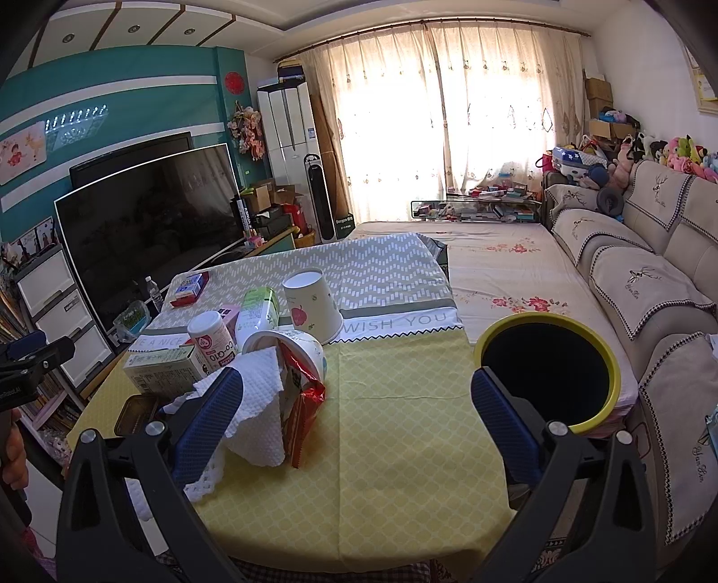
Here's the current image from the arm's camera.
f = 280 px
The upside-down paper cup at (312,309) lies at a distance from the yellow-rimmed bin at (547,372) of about 409 mm.
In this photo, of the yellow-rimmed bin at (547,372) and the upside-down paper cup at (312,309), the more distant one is the yellow-rimmed bin.
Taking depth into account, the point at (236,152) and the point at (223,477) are 2633 mm apart.
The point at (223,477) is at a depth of 195 mm.
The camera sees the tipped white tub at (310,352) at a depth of 239 mm.
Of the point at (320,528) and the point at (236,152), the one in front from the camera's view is the point at (320,528).
